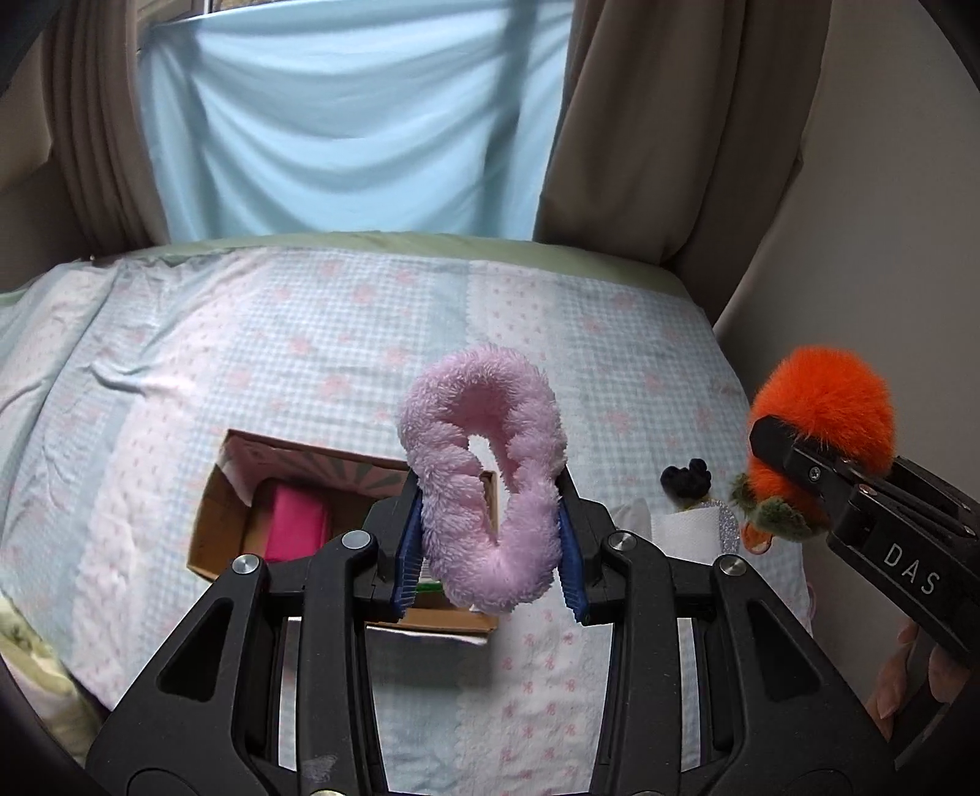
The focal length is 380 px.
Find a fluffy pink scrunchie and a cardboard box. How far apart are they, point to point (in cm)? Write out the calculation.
Fluffy pink scrunchie: at (488, 390), depth: about 10.4 cm
Cardboard box: at (229, 526), depth: about 33.5 cm
Difference in the image plane: about 35.1 cm
Depth difference = 33.5 - 10.4 = 23.1 cm
Distance = sqrt(difference in the image plane^2 + depth difference^2) = sqrt(35.1^2 + 23.1^2) = 42.0 cm
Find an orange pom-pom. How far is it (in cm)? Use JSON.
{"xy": [811, 385], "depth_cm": 9.8}
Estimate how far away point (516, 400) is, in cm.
10.3
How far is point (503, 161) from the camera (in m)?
0.90
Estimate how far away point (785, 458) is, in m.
0.10
